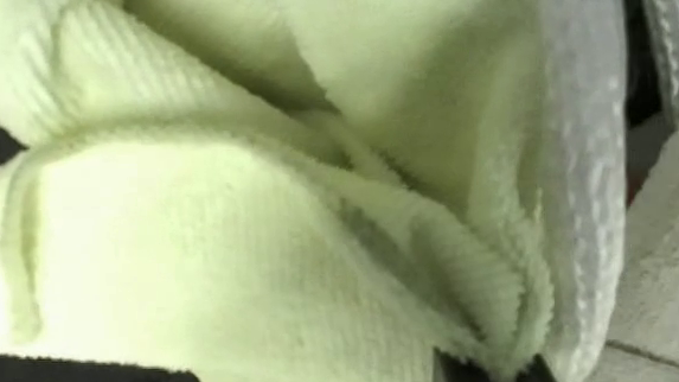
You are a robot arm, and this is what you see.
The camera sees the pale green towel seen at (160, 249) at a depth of 17.7 cm.
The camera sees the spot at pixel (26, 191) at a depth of 17.7 cm.
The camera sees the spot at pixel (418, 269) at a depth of 16.6 cm.
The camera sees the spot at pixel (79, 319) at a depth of 18.5 cm.
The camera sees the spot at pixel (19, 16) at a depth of 17.5 cm.
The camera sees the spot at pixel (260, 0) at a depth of 20.1 cm.
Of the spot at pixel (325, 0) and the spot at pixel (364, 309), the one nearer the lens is the spot at pixel (364, 309).
